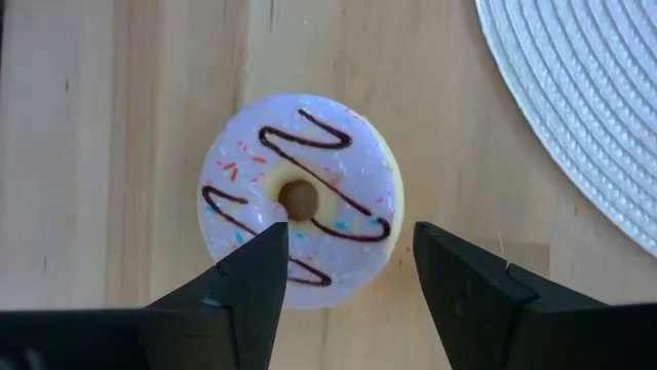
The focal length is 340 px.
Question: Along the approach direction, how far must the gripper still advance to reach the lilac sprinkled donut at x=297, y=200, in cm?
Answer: 2.2 centimetres

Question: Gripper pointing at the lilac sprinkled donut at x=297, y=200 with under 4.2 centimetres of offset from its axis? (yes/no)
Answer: yes

